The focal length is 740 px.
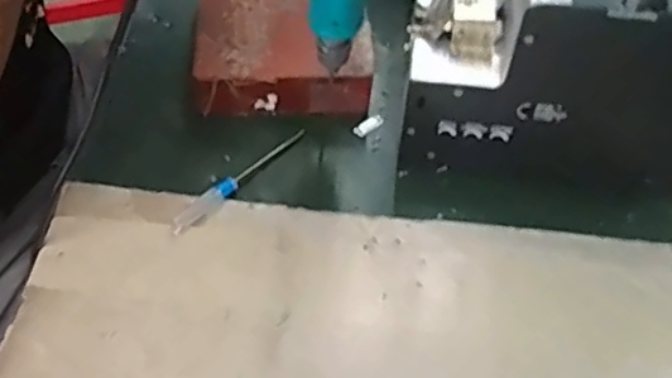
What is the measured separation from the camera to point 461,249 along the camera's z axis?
0.48 m

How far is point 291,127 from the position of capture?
1.756 ft

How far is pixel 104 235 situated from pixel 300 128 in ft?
0.52

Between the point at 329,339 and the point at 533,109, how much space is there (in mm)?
186

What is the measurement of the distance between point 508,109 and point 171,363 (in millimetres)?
255

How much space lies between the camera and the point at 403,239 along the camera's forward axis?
0.49 metres

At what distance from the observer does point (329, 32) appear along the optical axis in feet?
1.50

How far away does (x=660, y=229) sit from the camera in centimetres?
49.8

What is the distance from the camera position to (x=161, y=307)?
448 mm

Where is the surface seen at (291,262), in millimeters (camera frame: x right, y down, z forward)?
(-30, 45, 470)

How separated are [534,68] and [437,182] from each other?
0.11 metres

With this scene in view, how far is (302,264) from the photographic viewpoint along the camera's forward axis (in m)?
0.47

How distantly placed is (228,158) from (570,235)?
228 millimetres

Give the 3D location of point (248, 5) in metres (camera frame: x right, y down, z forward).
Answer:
(-0.070, -0.143, 0.566)

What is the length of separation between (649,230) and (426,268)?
143 mm

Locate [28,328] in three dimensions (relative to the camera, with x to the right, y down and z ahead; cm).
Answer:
(-18.4, 8.3, 42.8)

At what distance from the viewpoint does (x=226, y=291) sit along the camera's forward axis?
0.46 m

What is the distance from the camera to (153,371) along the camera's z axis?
0.42 m
